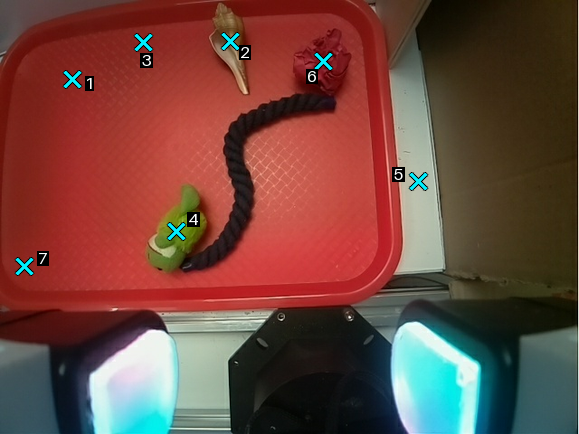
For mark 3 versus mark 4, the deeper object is mark 3.
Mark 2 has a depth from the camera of 28.5 centimeters.
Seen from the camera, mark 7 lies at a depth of 29.4 centimeters.
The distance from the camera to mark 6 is 27.1 centimeters.
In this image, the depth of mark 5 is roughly 29.2 centimeters.
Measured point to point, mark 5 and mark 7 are 41.5 centimeters apart.
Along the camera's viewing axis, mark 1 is 30.4 centimeters out.
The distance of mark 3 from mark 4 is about 21.1 centimeters.
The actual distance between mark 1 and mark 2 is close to 17.8 centimeters.
